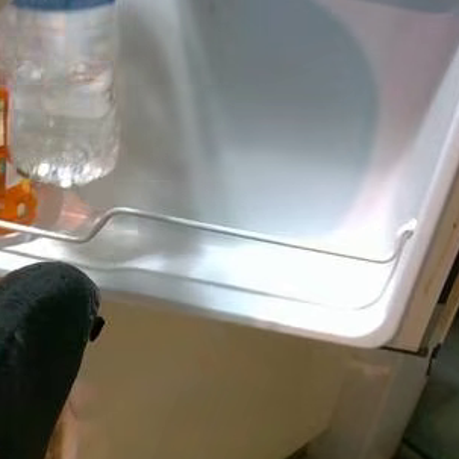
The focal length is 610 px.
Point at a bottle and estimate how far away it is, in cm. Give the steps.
Location: (61, 23)
Endpoints: (8, 39), (116, 38)
Apparent size = sqrt((116 - 8)**2 + (39 - 38)**2) = 108 px
Real size ~ 5.4 cm
Distance from the camera = focal length * real size / apparent size = 610 * 5.4 / 108 = 30.5 cm
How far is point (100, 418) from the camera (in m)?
0.643
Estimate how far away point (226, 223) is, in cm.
39.1
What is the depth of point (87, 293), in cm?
10.0
